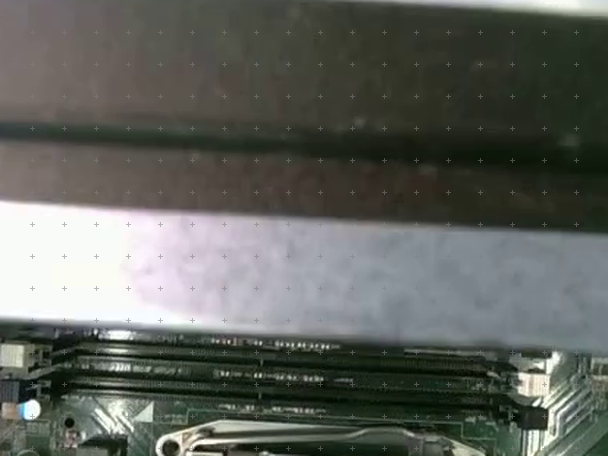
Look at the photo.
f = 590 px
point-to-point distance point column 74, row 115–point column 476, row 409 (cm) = 16.7
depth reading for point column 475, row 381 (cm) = 17.3
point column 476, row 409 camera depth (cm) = 17.3
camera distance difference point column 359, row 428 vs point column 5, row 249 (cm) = 14.1
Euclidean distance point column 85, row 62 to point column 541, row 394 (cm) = 15.7
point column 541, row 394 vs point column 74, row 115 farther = point column 541, row 394
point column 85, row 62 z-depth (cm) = 3.3
